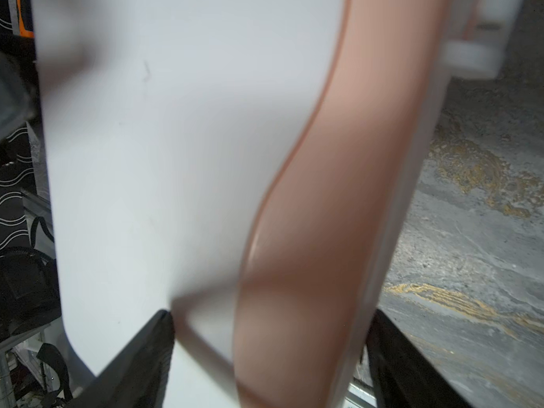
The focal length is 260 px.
Prompt: Does the folded-down peach handle lie closer than 8 inches to the tips of the claw?
(a) Yes
(b) No
Response: (a)

